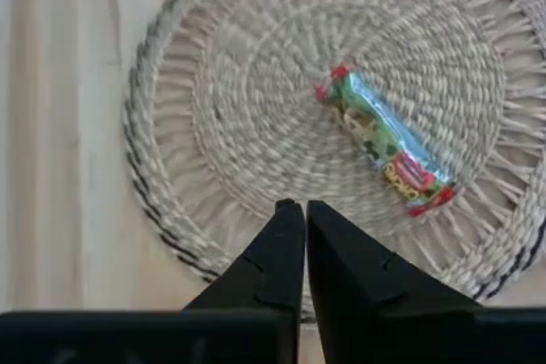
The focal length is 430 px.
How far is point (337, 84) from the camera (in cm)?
32.7
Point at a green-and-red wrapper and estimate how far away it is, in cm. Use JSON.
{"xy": [385, 140], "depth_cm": 30.2}
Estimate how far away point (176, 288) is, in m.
0.33
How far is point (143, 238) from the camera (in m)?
0.35
